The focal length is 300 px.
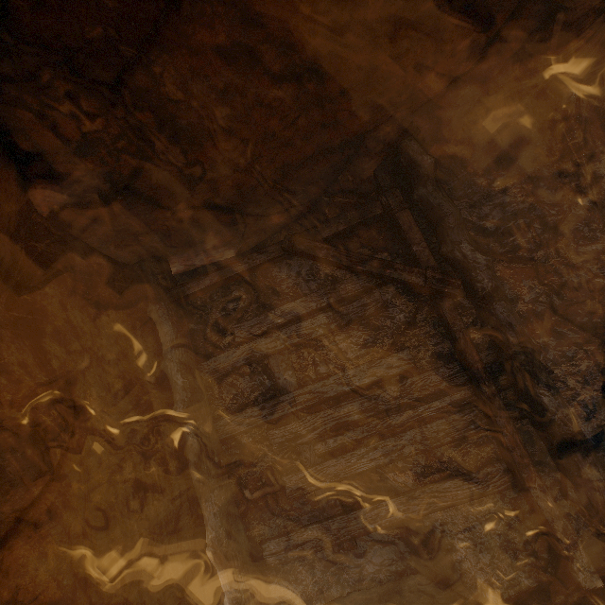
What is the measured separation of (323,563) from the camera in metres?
3.67

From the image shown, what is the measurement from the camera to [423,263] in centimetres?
325

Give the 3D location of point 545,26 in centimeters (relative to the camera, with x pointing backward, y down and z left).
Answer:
(-269, -245, -216)

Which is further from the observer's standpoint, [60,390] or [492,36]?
[492,36]

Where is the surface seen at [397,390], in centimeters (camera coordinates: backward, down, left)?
(-327, 95, -103)

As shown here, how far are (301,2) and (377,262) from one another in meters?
2.11

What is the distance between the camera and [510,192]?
373 centimetres

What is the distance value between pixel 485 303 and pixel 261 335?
2.44m

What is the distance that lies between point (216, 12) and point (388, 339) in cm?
327

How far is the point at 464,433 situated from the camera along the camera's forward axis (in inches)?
121

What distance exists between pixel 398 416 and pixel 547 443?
133 centimetres

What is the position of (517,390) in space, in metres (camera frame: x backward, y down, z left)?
(-2.96, 0.86, -2.10)

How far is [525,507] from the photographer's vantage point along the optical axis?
3053 millimetres

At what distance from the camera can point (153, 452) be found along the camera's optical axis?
9.94ft

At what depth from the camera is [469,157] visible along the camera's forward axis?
3.80 m

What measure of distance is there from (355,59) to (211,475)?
4.03 metres

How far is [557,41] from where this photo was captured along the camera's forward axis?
2.73m

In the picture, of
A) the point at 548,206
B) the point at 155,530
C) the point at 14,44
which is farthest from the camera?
the point at 548,206

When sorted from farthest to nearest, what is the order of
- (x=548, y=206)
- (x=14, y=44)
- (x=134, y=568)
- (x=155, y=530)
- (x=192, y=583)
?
(x=548, y=206) > (x=192, y=583) > (x=155, y=530) > (x=134, y=568) > (x=14, y=44)

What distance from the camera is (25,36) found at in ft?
5.24

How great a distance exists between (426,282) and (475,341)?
1.31 metres

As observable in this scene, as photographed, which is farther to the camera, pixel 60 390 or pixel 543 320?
pixel 543 320

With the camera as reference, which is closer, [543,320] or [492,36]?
[492,36]
